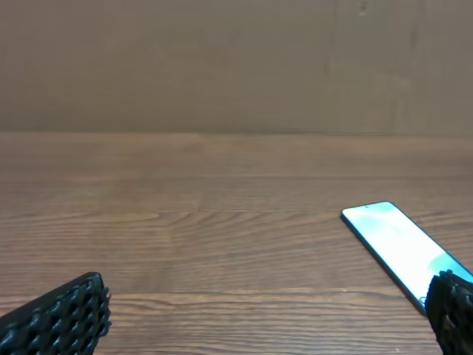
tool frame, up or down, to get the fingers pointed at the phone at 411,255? down
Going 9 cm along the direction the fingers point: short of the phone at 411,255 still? yes
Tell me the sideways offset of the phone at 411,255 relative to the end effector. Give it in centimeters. 15.8 cm right
